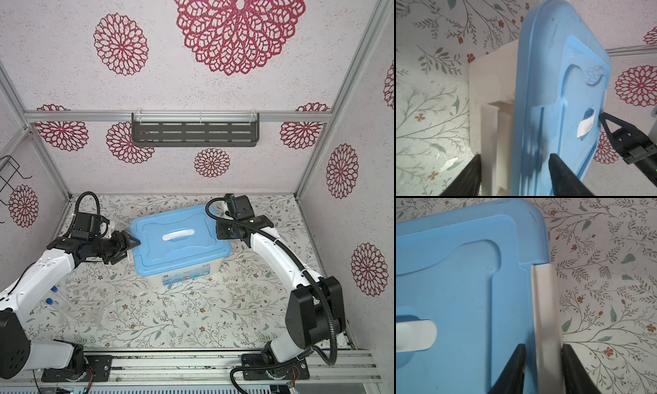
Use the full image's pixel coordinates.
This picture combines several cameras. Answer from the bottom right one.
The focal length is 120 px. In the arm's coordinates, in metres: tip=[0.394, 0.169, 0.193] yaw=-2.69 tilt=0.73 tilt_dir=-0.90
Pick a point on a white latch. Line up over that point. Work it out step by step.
White latch: pixel (545, 307)
Where the gripper would land: (542, 351)
Gap right in the picture ≈ 0.004 m
Gap up in the picture ≈ 0.030 m
Picture right, in the arm's axes = (cos(yaw), sin(yaw)) = (cos(-2.69), sin(-2.69)) = (-0.900, -0.436)
Picture up, in the arm's axes = (-sin(yaw), cos(yaw)) = (0.436, -0.900)
Move = gap right × picture right + gap up × picture up = 0.004 × (-0.900, -0.436) + 0.030 × (0.436, -0.900) = (0.009, -0.029) m
New position = tip + move = (0.394, 0.169) + (0.009, -0.029) = (0.403, 0.140) m
Length of the move = √(0.009² + (-0.029)²) = 0.030 m
Lined up to begin with (within 0.02 m)? 0.030 ≥ 0.02, so no
